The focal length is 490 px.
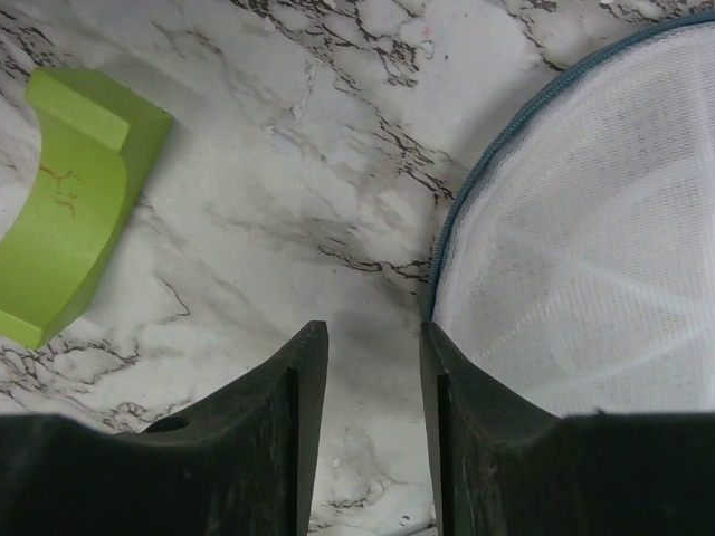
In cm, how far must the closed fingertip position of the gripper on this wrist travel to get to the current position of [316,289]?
2.4

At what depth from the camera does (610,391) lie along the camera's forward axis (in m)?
0.168

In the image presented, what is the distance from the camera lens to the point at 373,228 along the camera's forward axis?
0.497 ft

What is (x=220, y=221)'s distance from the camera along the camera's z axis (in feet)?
0.504

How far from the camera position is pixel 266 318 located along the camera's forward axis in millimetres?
165

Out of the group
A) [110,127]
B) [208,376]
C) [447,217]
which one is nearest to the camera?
[110,127]

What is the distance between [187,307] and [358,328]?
57mm

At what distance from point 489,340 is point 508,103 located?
77mm

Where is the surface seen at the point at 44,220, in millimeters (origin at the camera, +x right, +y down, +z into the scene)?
(-90, -14, 146)

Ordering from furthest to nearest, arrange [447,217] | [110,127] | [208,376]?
[208,376] → [447,217] → [110,127]

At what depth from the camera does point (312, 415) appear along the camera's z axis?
11.7cm

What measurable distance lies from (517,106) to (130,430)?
0.576 feet

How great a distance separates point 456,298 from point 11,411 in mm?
167

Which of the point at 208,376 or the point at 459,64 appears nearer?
the point at 459,64

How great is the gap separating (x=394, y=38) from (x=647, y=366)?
139 millimetres

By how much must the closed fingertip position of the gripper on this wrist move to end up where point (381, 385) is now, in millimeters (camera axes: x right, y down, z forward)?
(4, 23, 23)

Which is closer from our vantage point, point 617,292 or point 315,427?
point 315,427

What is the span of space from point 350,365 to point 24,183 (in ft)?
0.381

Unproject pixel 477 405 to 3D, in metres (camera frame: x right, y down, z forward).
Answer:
(0.020, 0.024, 0.081)

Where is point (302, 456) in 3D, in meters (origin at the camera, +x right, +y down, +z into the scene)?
(-0.012, 0.040, 0.104)

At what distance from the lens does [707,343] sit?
6.27 inches

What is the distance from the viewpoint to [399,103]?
13.8 centimetres

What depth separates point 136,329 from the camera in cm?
17.0

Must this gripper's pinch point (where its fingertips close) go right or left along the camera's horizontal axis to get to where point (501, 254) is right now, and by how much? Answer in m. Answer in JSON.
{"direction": "right", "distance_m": 0.041}

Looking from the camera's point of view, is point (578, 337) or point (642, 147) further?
point (578, 337)

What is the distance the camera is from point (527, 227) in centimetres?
14.8

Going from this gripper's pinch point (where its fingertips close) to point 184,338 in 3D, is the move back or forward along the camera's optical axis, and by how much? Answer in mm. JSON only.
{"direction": "forward", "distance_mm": 21}
